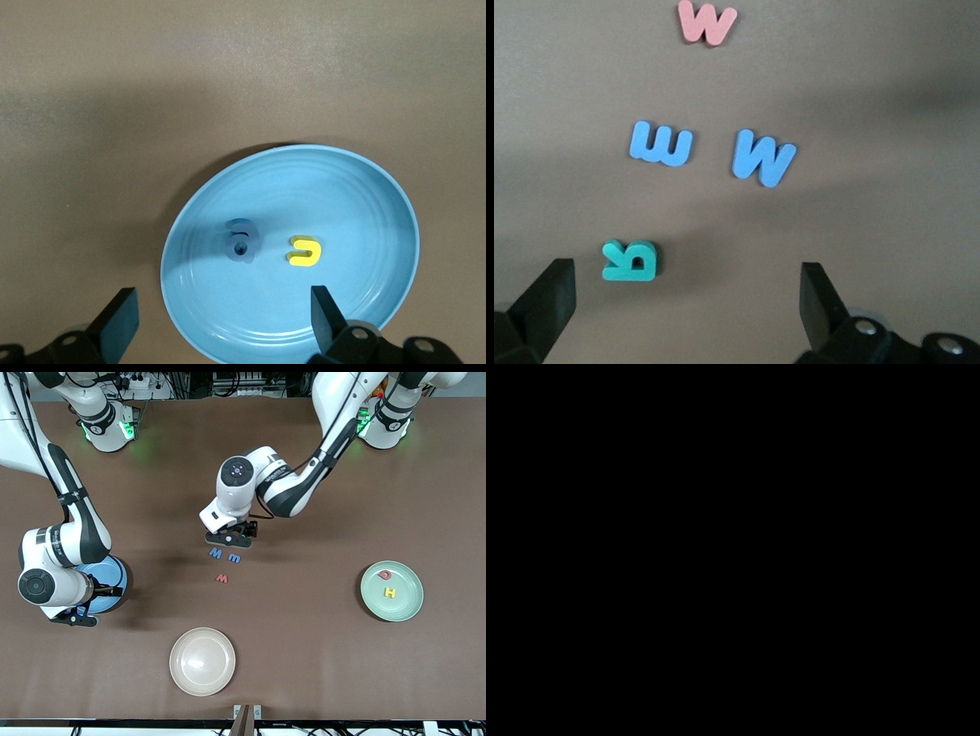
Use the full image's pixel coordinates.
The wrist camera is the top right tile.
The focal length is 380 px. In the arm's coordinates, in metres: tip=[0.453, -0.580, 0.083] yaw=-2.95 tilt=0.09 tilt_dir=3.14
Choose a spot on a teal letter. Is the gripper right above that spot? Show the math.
Teal letter: at (631, 260)
Spot straight below the gripper: (684, 215)
Error right in the image ~ -0.035 m
Error up in the image ~ -0.027 m
Image right, in the arm's axes = (cos(yaw), sin(yaw)) = (cos(-2.95), sin(-2.95)) = (-0.982, -0.190)
Image up, in the arm's axes = (-sin(yaw), cos(yaw)) = (0.190, -0.982)
Move = error right * image right + error up * image up = -0.035 * (-0.982, -0.190) + (-0.027) * (0.190, -0.982) = (0.029, 0.033) m
Target = tip + move = (0.453, -0.580) + (0.029, 0.033) = (0.482, -0.547) m
Distance to move = sqrt(0.029**2 + 0.033**2) = 0.044 m
Lined up (within 0.02 m)? 0.044 >= 0.02, so no
